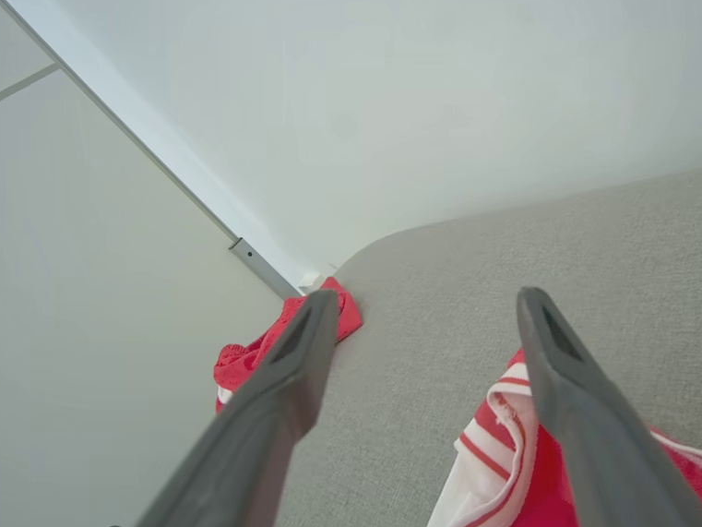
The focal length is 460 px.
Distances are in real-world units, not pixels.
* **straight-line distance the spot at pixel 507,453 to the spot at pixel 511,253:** 8.4 inches
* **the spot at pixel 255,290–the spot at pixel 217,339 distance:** 5.7 inches
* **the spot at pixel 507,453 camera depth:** 7.0 inches
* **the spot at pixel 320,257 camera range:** 43.1 inches
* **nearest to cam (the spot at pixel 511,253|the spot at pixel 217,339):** The spot at pixel 511,253
